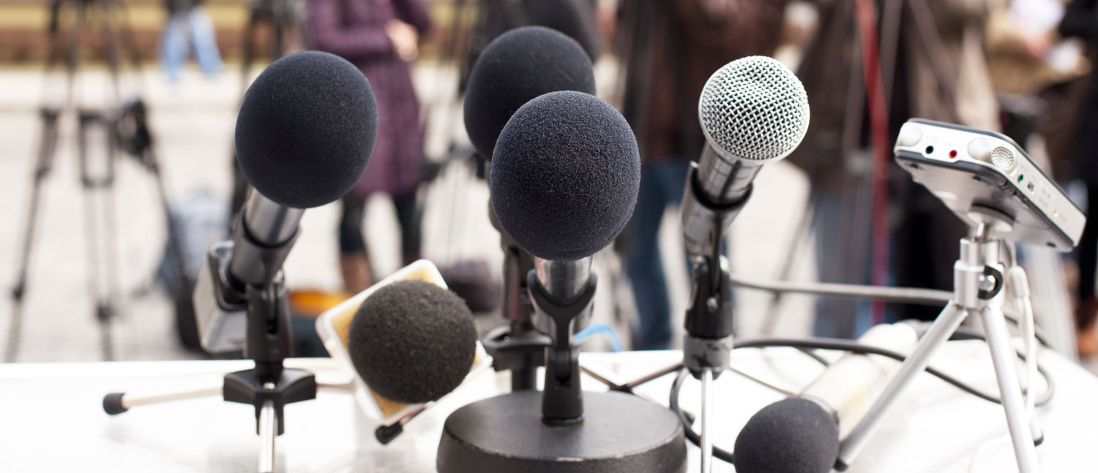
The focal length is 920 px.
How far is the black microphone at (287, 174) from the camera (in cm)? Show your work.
Edges: (319, 51), (245, 350)
Actual size across the view ≈ 17.9 cm
Size in pixels = √((319 − 245)² + (350 − 51)²) = 308 px
Depth = focal length × actual size / size in pixels = 920 × 17.9 / 308 = 53.5 cm
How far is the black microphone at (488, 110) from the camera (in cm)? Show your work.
Edges: (556, 31), (494, 368)
Actual size across the view ≈ 22.4 cm
Size in pixels = √((556 − 494)² + (368 − 31)²) = 343 px
Depth = focal length × actual size / size in pixels = 920 × 22.4 / 343 = 60.1 cm
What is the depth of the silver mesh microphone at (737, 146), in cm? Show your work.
Edges: (804, 87), (683, 235)
Actual size across the view ≈ 10.7 cm
Size in pixels = √((804 − 683)² + (235 − 87)²) = 191 px
Depth = focal length × actual size / size in pixels = 920 × 10.7 / 191 = 51.5 cm
